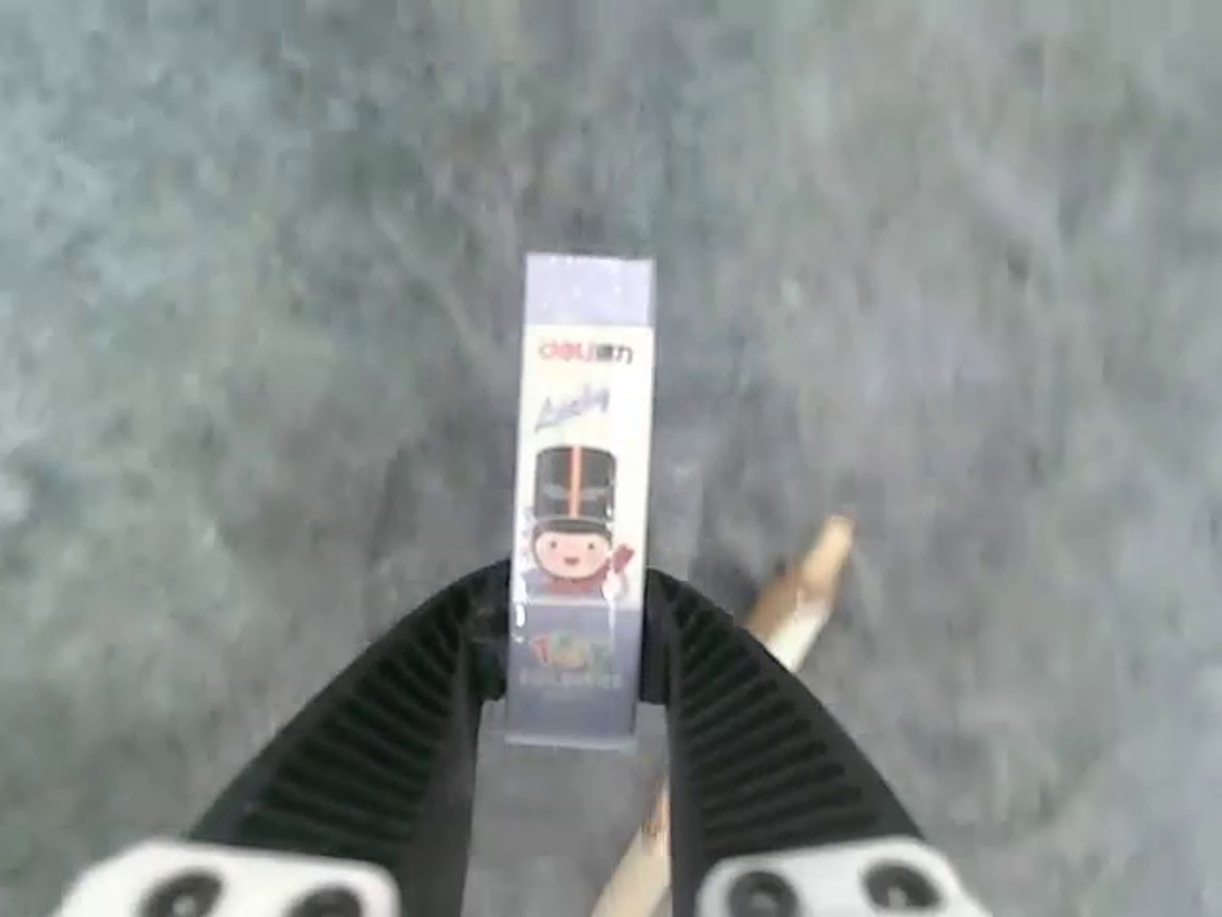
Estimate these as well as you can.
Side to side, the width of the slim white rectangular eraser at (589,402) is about 0.019 m.
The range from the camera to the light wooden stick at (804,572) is 0.165 m.
